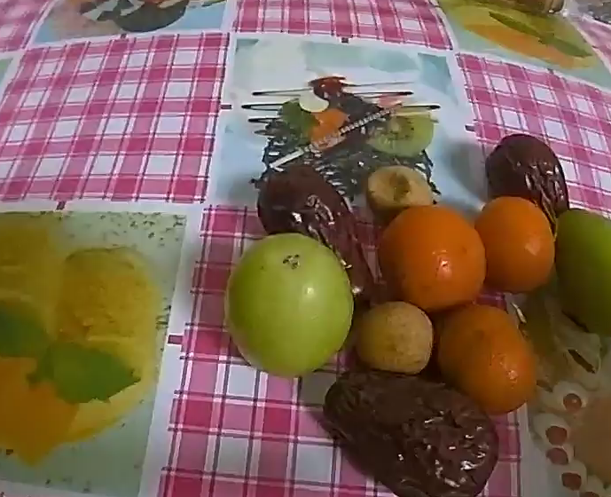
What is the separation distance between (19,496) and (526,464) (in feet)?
0.58

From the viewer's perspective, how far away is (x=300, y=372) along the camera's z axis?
163mm

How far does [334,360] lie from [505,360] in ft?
0.20

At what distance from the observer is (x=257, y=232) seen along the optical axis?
8.53 inches

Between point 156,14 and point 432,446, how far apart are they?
0.934ft

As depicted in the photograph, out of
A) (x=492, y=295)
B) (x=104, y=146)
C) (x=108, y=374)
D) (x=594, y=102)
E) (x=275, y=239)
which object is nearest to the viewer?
(x=275, y=239)

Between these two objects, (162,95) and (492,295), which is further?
(162,95)

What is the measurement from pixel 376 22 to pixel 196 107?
12.9 centimetres

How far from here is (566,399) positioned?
0.616 feet

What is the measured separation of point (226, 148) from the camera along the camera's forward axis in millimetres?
243

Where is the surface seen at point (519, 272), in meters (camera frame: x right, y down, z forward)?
(0.080, 0.005, 0.193)

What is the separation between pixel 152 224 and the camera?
0.21 m

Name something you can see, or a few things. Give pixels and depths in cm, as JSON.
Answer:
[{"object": "glossy oilcloth", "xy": [89, 134], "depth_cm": 24.6}]

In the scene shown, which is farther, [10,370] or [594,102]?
[594,102]

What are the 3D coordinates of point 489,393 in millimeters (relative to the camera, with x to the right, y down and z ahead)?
(59, 42, 160)

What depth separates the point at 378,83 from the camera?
0.28 m

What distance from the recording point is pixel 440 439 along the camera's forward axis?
142 mm

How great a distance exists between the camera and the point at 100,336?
0.605 feet
